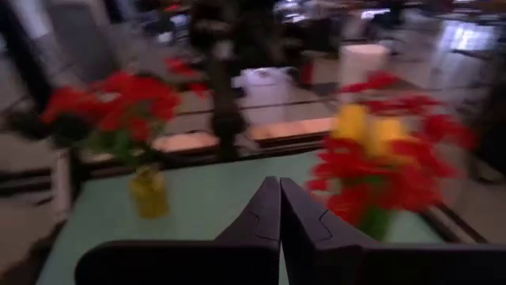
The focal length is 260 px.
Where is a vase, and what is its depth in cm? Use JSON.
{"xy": [148, 191], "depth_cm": 48.8}
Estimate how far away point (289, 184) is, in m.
0.098
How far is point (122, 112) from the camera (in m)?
0.366
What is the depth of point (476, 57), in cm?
359.3
